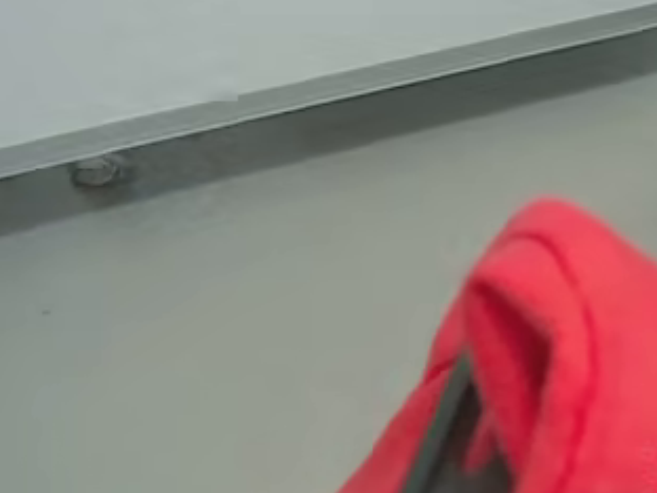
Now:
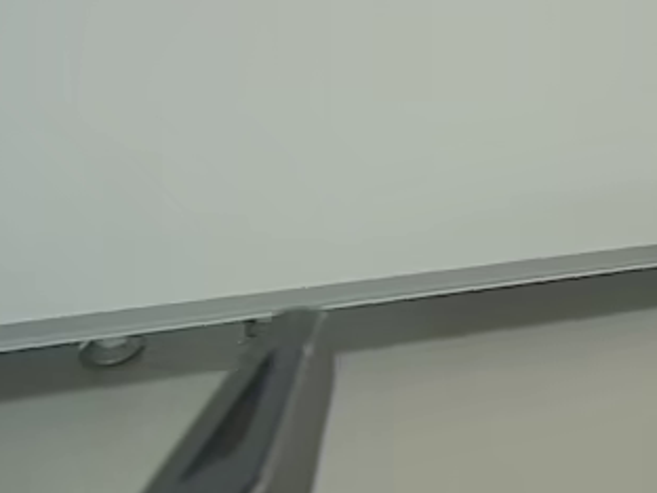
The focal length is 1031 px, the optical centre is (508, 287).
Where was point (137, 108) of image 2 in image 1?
out of view
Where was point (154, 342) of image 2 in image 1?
out of view
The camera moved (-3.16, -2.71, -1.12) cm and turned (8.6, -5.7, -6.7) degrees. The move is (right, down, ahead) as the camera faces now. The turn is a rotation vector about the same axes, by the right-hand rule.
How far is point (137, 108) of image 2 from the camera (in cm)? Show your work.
In image 1: out of view, so can't triangulate
Depth ≈ 52.0 cm
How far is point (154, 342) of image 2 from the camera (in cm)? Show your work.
In image 1: out of view, so can't triangulate
Depth ≈ 69.4 cm
